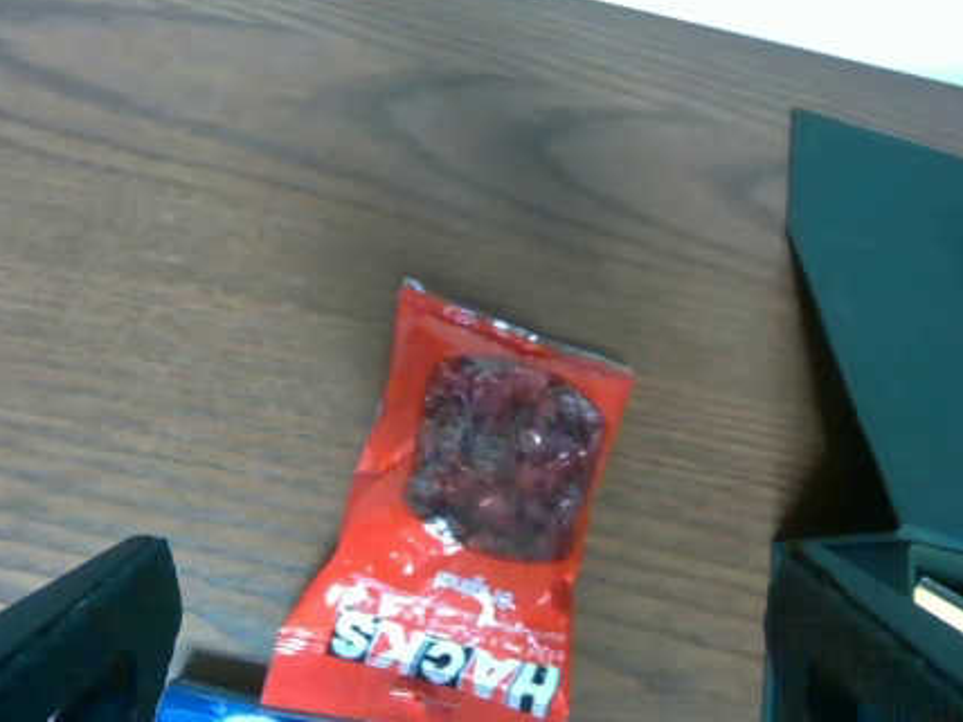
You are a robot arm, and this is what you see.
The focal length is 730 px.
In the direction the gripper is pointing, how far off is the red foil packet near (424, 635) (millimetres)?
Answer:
120 millimetres
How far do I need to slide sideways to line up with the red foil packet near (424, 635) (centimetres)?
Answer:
1.6 centimetres to the left
